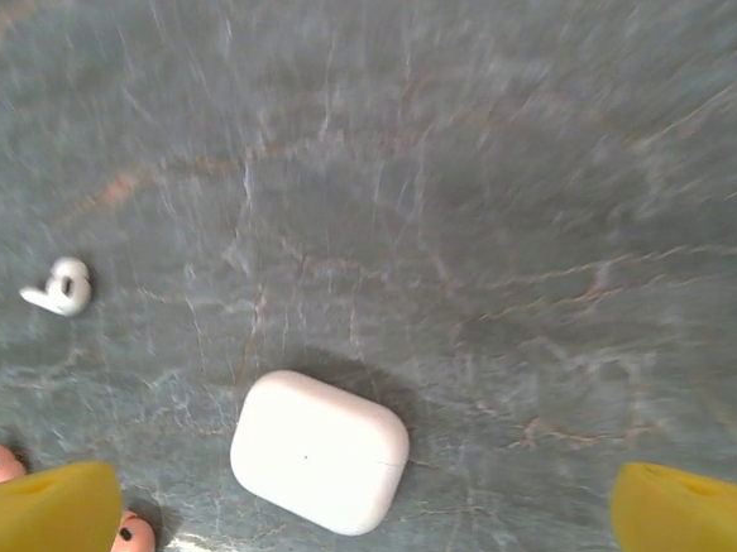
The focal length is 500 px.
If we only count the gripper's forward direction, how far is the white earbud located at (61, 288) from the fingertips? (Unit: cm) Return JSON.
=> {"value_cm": 11.4}
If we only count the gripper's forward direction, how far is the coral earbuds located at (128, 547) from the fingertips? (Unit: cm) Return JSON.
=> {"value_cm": 5.5}
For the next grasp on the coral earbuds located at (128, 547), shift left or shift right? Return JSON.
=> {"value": "left"}
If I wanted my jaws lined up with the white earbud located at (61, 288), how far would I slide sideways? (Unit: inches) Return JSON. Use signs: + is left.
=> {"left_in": 4.9}
